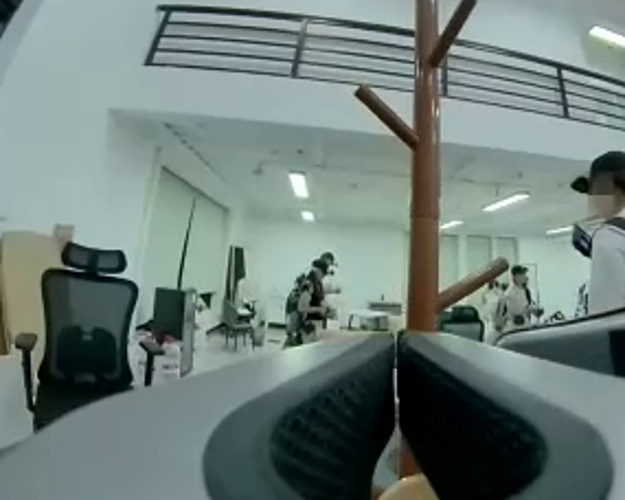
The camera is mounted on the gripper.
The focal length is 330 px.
Operator: At which pixel can you see any pole, and how far away, in meters?
Robot: (x=422, y=165), 0.35 m
